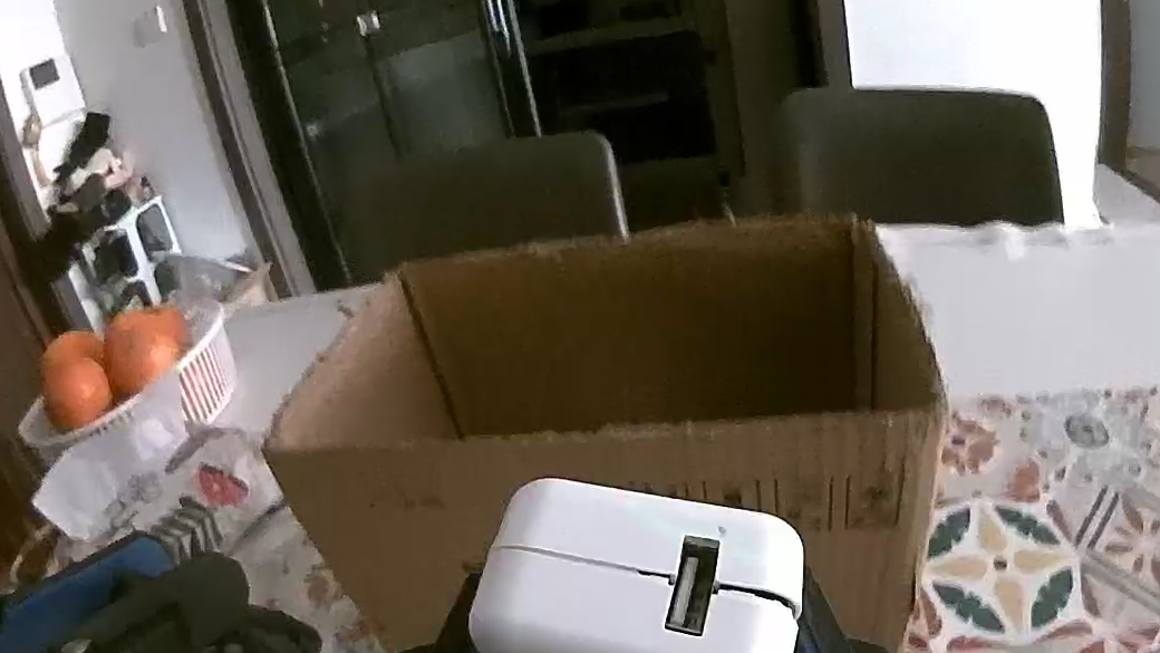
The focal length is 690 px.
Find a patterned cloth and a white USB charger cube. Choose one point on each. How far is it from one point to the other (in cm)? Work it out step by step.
Patterned cloth: pixel (1069, 591), depth ≈ 27.6 cm
White USB charger cube: pixel (647, 616), depth ≈ 8.3 cm
Difference in the image plane ≈ 21.6 cm
Depth difference = 27.6 - 8.3 = 19.3 cm
Straight-line distance = sqrt(difference in the image plane^2 + depth difference^2) = sqrt(21.6^2 + 19.3^2) = 29.0 cm
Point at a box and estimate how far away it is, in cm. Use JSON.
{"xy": [752, 364], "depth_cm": 33.7}
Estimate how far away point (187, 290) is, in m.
1.590
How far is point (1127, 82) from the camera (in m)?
2.572
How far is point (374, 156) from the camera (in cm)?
161.4
